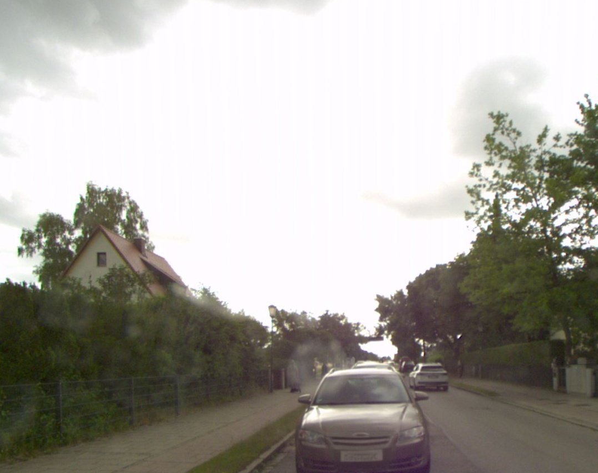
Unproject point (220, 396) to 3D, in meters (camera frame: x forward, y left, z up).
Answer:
(16.69, 2.59, -5.31)

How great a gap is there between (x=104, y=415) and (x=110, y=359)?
1339mm

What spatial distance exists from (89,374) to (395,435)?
22.6 ft

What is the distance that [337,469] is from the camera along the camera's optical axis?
5277 millimetres

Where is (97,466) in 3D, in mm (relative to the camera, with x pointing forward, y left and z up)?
(7481, 3014, -3430)

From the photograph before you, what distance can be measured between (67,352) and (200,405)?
21.0ft

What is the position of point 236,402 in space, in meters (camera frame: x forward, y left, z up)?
(18.13, 2.25, -6.00)

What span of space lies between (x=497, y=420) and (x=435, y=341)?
124 ft

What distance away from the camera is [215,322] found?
17.2 meters

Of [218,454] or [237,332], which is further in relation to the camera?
[237,332]

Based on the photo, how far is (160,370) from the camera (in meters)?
13.0

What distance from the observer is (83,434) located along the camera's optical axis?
9.01m

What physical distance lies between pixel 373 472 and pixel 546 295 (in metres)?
15.9

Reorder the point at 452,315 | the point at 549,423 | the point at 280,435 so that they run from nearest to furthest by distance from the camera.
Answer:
the point at 280,435, the point at 549,423, the point at 452,315

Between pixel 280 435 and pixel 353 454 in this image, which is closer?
pixel 353 454

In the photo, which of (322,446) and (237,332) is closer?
(322,446)

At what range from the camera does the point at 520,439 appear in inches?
364

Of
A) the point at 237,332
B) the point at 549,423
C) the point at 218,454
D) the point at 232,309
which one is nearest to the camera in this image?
the point at 218,454

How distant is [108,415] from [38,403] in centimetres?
185

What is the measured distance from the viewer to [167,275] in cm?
3464

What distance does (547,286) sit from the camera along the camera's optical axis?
21638 millimetres

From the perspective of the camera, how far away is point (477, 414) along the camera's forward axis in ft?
45.1

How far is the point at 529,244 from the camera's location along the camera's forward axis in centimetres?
1938
